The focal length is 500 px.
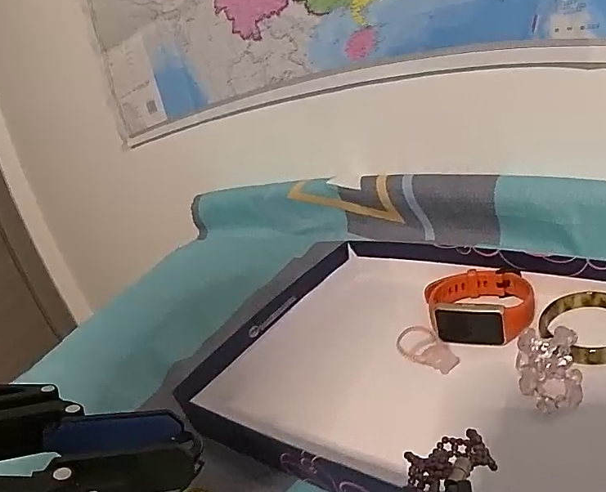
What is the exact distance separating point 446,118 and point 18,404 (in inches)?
14.71

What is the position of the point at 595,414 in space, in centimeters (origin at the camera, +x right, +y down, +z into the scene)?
(13.6, 7.6, 19.6)

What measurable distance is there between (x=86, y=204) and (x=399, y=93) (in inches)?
33.71

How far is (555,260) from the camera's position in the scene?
0.923 feet

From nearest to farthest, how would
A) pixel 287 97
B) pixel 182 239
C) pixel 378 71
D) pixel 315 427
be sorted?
pixel 315 427 < pixel 378 71 < pixel 287 97 < pixel 182 239

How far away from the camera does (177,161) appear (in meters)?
0.729

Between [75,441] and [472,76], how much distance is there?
1.208 ft

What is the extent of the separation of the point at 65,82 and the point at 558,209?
0.908m

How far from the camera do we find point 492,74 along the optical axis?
14.38 inches

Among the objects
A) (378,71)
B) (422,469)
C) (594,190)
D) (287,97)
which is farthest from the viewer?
(287,97)

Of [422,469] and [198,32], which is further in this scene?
[198,32]

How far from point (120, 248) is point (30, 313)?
55.2 centimetres

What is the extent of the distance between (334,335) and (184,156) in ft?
1.524

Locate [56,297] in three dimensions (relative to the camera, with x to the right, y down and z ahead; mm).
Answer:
(-768, 105, 1415)

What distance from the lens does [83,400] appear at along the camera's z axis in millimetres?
391

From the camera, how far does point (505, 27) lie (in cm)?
34.0

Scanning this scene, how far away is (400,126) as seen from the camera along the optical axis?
0.449 m

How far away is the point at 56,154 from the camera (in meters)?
1.076

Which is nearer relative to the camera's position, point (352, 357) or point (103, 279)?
point (352, 357)

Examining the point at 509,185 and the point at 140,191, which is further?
the point at 140,191

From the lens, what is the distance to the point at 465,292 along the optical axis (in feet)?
1.049

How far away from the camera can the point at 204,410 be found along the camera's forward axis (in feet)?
0.864

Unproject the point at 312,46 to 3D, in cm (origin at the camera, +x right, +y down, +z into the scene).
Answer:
(0.0, -19.9, 47.4)
